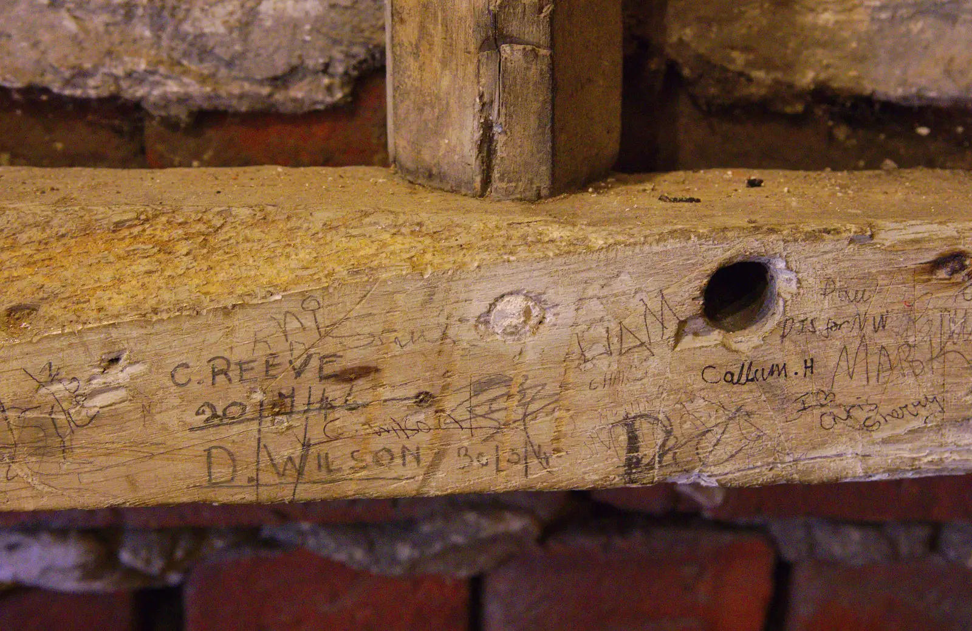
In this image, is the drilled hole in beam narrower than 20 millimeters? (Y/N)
N.
